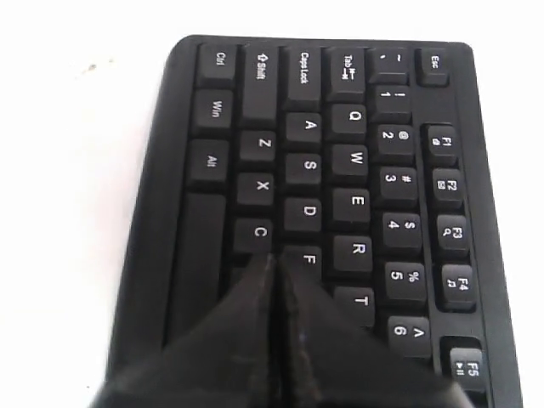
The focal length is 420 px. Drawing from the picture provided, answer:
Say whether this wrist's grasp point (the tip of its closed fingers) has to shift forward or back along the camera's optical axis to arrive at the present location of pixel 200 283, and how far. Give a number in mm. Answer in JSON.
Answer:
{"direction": "forward", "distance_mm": 36}

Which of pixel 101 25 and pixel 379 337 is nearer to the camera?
pixel 379 337

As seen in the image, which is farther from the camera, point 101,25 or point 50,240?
point 101,25

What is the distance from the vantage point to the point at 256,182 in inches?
6.62

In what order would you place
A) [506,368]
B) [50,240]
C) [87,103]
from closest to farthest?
[506,368]
[50,240]
[87,103]

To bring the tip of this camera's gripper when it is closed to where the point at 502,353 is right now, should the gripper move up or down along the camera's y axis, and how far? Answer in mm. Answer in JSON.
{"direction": "down", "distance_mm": 25}

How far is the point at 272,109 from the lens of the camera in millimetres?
179

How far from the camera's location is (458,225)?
162 mm

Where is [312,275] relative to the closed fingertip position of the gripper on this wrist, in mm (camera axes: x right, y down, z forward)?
(14, -1, 36)

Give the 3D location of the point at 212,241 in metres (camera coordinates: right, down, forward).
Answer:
(-0.023, 0.021, 0.160)

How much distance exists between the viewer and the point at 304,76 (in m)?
0.185

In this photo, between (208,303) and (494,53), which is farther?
(494,53)

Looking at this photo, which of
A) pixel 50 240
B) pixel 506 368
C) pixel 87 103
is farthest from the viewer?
pixel 87 103

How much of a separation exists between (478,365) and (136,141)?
0.538 feet

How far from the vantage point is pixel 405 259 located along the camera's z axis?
6.30 inches

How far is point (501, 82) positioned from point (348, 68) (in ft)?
0.257

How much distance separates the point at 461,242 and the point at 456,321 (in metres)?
0.029

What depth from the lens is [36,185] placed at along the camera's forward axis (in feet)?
0.613

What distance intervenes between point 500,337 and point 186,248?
0.388ft

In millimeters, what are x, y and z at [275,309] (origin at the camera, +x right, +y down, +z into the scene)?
(1, 30, 101)

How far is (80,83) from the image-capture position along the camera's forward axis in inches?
8.04

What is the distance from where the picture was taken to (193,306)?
0.503 ft

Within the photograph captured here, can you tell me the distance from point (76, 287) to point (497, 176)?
0.613 ft

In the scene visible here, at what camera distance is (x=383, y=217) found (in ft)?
0.533

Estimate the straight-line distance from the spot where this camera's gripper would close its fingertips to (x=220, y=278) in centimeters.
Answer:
4.2

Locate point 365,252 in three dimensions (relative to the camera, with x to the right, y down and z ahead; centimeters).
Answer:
(3.5, 2.5, 15.9)

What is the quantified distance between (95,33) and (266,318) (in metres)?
0.190
